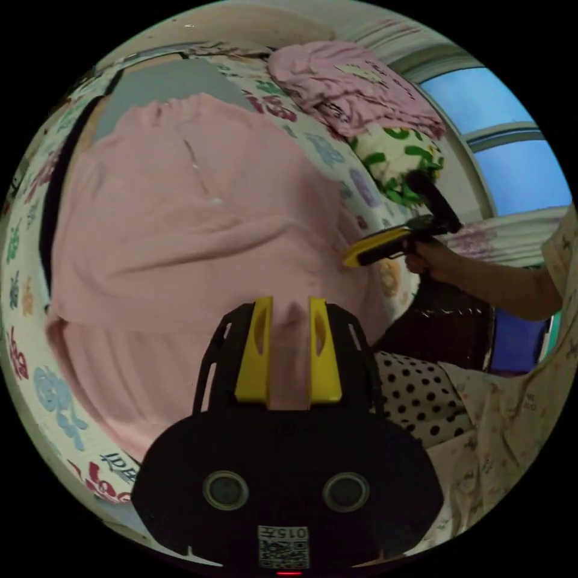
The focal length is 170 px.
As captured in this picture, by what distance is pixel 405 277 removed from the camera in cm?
71.6

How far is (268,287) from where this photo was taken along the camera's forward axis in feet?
1.05

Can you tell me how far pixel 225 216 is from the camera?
0.30 m

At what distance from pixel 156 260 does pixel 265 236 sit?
21.1cm

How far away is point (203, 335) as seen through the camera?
265 millimetres

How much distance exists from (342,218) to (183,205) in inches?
17.30

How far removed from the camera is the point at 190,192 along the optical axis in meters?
0.27

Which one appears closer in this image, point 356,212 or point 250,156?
point 250,156

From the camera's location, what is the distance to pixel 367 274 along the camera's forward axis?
0.50 meters

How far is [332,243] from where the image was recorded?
428 mm

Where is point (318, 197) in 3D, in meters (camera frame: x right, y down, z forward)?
(0.079, -0.278, 0.436)

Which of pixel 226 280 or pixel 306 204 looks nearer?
pixel 226 280

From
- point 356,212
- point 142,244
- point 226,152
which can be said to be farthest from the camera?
point 356,212

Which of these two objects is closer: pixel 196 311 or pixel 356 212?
pixel 196 311

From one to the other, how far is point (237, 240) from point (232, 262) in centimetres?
4.3

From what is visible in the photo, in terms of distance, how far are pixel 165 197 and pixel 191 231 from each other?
3.94 inches

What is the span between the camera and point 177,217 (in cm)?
26.1

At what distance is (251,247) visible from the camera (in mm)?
311

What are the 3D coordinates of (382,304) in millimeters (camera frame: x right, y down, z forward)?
(336, 34, 571)

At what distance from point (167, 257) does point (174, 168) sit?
0.21 meters

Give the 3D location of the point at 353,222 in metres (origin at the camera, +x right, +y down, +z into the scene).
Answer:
(0.210, -0.244, 0.518)

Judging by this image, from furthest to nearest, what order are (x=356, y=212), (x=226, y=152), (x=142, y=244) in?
(x=356, y=212) > (x=226, y=152) > (x=142, y=244)

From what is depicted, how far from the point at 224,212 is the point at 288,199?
0.17 meters
